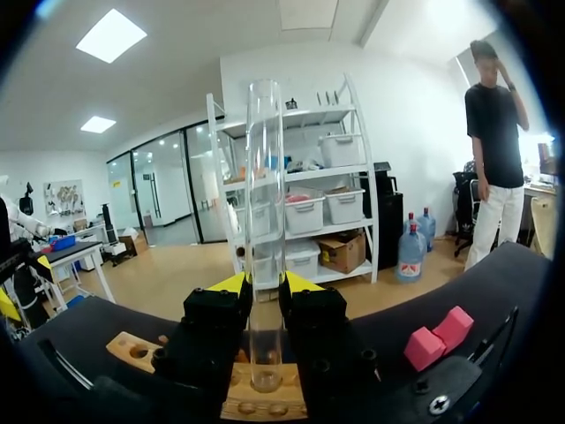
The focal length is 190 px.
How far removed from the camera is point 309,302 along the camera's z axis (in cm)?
7.0

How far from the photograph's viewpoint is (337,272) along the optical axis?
138.3 centimetres

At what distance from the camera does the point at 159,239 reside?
374.3cm

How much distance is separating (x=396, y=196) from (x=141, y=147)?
463.7 cm

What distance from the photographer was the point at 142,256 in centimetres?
286.8

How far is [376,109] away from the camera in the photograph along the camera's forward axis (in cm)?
156.6

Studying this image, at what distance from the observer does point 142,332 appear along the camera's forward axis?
8.12 inches

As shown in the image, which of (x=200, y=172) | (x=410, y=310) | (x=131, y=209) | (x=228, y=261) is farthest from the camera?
(x=131, y=209)

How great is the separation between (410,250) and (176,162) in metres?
4.110

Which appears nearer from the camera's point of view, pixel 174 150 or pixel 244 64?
pixel 244 64

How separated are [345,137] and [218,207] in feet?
8.885

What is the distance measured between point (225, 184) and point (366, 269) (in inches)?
52.74

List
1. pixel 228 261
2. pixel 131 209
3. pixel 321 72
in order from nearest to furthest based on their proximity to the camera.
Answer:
pixel 321 72 < pixel 228 261 < pixel 131 209

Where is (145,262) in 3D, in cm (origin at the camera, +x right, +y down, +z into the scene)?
(-217.6, 98.8, 258.6)

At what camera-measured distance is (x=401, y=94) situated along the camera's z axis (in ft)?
4.786

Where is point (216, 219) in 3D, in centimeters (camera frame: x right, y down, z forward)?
(-103.0, 26.2, 343.4)

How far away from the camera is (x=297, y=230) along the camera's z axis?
4.276 feet

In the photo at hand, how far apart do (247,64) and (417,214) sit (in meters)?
2.559

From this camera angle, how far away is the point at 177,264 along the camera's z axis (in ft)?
8.120

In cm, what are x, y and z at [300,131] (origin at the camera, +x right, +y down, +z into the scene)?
(28.7, -72.7, 170.9)

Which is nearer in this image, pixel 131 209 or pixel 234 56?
pixel 234 56

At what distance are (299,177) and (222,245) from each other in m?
2.345

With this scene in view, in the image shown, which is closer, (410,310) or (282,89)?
(410,310)
